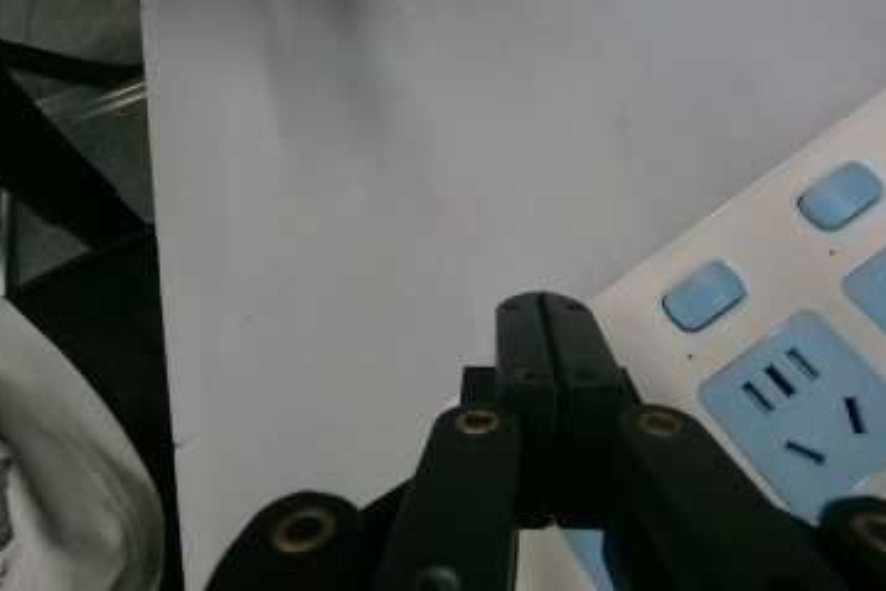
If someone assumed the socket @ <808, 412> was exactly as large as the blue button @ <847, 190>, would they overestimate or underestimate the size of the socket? underestimate
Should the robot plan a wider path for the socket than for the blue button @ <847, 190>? yes
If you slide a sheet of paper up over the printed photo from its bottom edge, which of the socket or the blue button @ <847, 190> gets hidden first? the socket
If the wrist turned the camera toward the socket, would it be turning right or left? right
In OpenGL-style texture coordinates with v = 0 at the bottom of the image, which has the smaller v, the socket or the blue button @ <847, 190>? the socket
